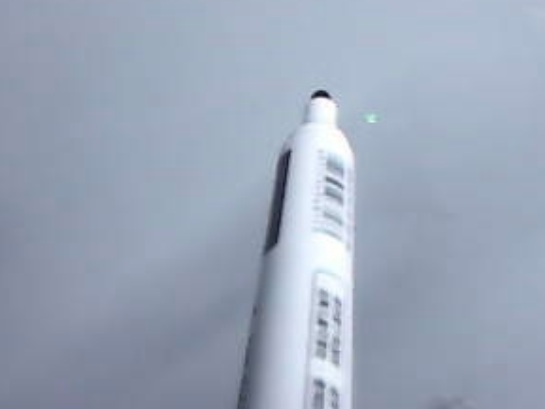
The spot at (334, 376) — depth?
Options: 11 centimeters | 7 centimeters
11 centimeters
Report the point-to-point distance between the spot at (334, 376) and the spot at (295, 172).
Options: 5 centimeters | 13 centimeters | 8 centimeters | 22 centimeters
5 centimeters
Of the spot at (330, 325) and the spot at (295, 172), which is a longer way from the camera?
Options: the spot at (330, 325) | the spot at (295, 172)
the spot at (295, 172)
Guess how far the spot at (280, 396) is from the lens.
Options: 11 centimeters | 21 centimeters | 41 centimeters | 81 centimeters
11 centimeters
